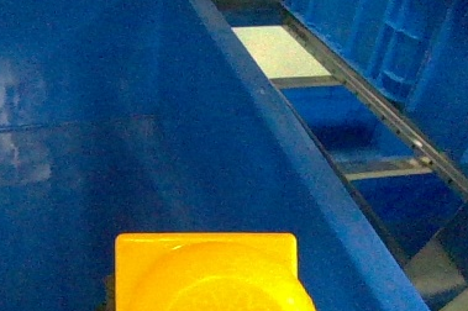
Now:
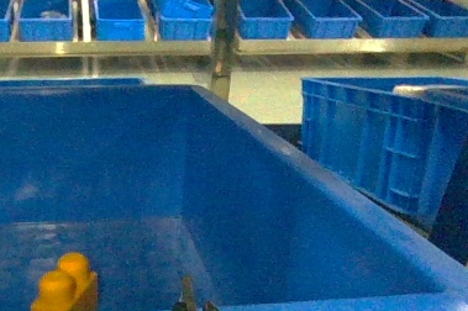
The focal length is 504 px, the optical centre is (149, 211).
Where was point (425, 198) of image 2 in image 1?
[420, 88]
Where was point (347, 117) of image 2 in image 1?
out of view
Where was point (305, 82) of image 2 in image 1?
out of view
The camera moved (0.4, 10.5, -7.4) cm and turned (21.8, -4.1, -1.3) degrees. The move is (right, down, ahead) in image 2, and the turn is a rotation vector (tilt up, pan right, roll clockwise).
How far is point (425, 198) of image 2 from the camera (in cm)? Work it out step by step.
In image 1: (420, 88)
Lens distortion: small
Corrected for the turn = (420, 88) rotated by (-21.8, 4.1, 1.3) degrees = (464, 288)
Disparity in y = 288 - 198 = 90 px
Pixels from centre = 288 - 211 = 77 px
Depth = (focal length * move down - pixels from centre * move ahead) / disparity = (504 * 10.5 - 77 * (-7.4)) / 90 = (5292 - (-569.8)) / 90 = 5861.8 / 90 = 65.1 cm
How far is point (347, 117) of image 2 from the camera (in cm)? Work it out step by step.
In image 1: out of view, so can't triangulate
Depth ≈ 84.3 cm
